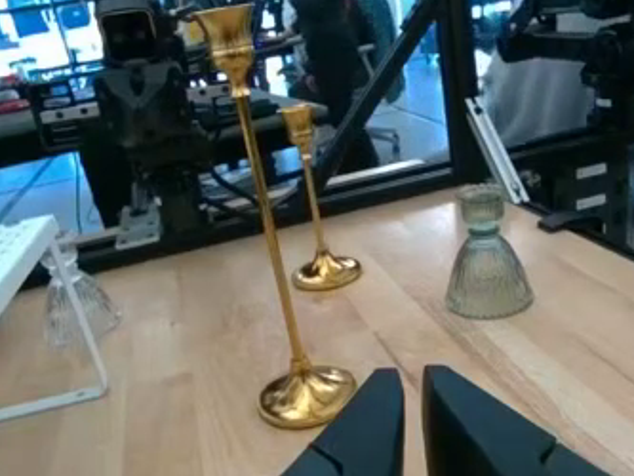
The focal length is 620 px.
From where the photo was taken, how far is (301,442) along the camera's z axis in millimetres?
362

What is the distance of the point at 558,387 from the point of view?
0.366m

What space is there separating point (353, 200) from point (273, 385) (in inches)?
15.33

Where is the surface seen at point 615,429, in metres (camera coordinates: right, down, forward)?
(0.164, 0.105, 0.322)

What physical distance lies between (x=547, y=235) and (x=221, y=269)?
0.334 m

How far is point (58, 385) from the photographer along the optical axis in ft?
1.584

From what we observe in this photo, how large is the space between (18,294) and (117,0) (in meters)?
0.335

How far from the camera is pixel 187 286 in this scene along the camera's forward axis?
629mm

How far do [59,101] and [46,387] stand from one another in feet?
0.804

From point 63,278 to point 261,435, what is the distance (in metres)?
0.176

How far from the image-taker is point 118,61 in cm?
56.8

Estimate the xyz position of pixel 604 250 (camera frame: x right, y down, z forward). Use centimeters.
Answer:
(25.6, 1.1, 53.5)

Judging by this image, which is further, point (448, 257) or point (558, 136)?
point (558, 136)

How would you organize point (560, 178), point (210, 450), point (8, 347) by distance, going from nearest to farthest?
point (210, 450) < point (8, 347) < point (560, 178)

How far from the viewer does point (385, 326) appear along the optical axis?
1.573 ft

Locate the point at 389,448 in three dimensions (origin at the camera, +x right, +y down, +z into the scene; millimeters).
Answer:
(9, 25, 72)

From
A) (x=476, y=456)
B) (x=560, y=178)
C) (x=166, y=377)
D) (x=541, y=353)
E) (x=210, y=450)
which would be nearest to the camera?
(x=476, y=456)

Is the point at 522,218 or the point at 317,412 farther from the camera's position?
the point at 522,218

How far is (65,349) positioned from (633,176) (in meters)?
0.755

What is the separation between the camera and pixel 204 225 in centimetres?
74.4

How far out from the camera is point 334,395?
0.396 meters

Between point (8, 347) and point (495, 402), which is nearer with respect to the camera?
point (495, 402)

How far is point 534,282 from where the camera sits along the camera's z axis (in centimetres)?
50.4
